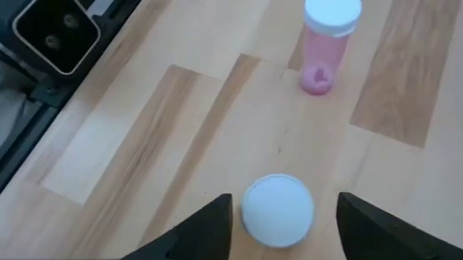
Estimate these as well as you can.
The side-to-side move that centers the gripper on the white cap at (331,16) is 2 centimeters to the right.
Only counting the approach direction, the white cap at (331,16) is forward of the fingertip plane by 5 centimeters.
To aim directly at the white cap at (331,16), the end effector must shift, in its own camera frame, up.
